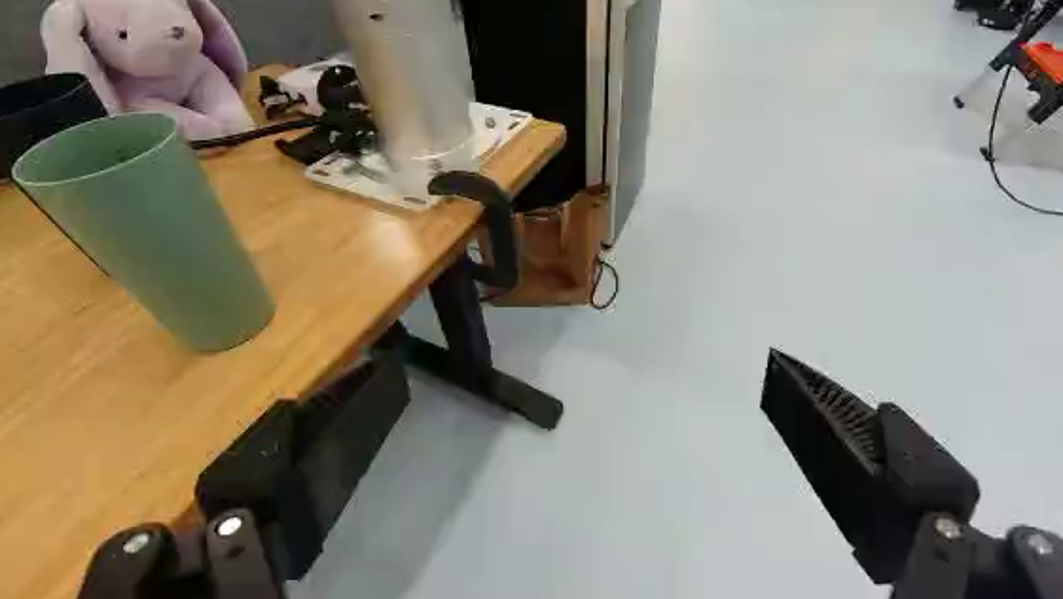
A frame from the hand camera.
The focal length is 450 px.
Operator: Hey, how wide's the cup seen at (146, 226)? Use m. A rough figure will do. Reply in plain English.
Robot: The width of the cup seen at (146, 226) is 0.09 meters.
